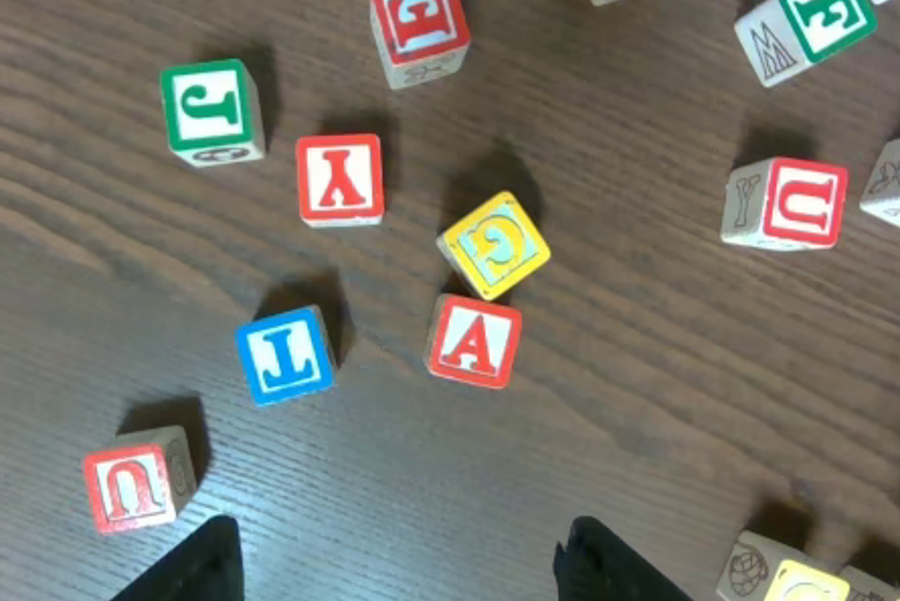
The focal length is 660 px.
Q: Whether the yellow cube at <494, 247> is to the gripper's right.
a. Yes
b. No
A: a
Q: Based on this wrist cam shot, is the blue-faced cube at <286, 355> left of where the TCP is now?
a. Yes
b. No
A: a
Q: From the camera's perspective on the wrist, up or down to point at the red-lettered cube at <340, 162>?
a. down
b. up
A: b
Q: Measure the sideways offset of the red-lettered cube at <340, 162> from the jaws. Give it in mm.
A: left 20 mm
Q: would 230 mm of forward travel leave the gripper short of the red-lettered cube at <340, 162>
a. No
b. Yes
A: a
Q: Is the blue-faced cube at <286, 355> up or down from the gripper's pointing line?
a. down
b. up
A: a
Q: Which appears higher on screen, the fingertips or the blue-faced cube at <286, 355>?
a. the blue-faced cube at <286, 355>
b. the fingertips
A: a
